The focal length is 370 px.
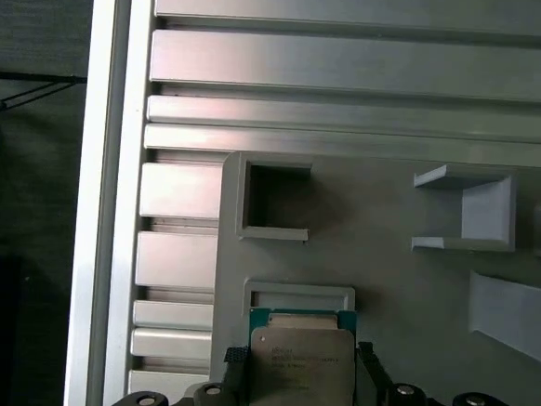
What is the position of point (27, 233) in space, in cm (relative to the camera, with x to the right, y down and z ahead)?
(-71.1, 9.0, 108.4)

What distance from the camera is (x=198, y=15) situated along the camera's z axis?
8.75 inches

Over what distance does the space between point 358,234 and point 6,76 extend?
1.023m

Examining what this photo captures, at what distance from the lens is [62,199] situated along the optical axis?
3.581ft

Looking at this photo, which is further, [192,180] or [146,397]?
[192,180]

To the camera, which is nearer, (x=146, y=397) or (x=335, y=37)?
(x=146, y=397)

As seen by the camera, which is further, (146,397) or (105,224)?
(105,224)

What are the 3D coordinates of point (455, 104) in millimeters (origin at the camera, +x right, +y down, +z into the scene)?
(109, -58, 216)

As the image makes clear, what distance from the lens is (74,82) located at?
1.005 meters

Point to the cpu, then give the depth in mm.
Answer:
[300,375], 145 mm

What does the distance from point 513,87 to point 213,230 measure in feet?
0.640

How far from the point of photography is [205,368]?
0.682 feet

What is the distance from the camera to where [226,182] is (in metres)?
0.209

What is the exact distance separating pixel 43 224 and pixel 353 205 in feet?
3.721

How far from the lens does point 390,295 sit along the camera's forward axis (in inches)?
7.89

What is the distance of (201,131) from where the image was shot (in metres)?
0.218

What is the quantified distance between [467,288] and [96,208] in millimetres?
215

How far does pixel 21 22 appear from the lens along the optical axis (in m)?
1.150
